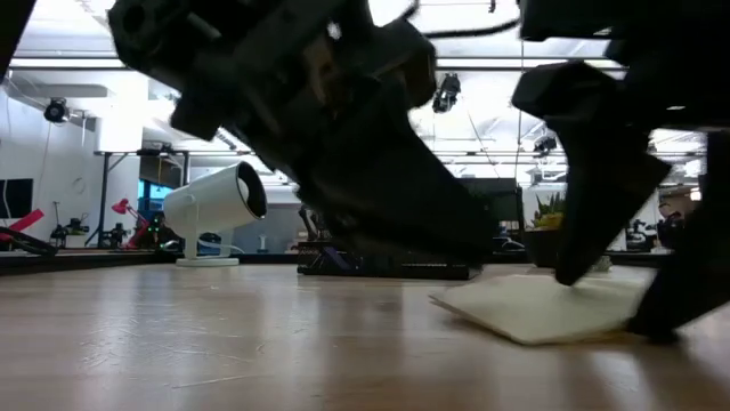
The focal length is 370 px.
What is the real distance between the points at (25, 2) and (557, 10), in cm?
47.9
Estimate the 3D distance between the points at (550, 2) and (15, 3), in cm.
47.6
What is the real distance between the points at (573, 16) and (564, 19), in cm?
0.7
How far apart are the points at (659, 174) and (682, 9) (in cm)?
9.7
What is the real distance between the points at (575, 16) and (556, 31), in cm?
3.5
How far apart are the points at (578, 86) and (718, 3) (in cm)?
7.2
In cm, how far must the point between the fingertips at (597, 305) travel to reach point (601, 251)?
3.0
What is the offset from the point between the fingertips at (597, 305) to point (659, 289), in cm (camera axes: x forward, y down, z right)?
-2.9, -1.3, 0.3
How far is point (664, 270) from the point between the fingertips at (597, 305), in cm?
3.6
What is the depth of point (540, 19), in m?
0.122
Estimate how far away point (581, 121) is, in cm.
15.9
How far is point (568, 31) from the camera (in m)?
0.137
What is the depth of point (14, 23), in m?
0.361
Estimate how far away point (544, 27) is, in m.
0.132
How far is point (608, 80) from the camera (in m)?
0.185
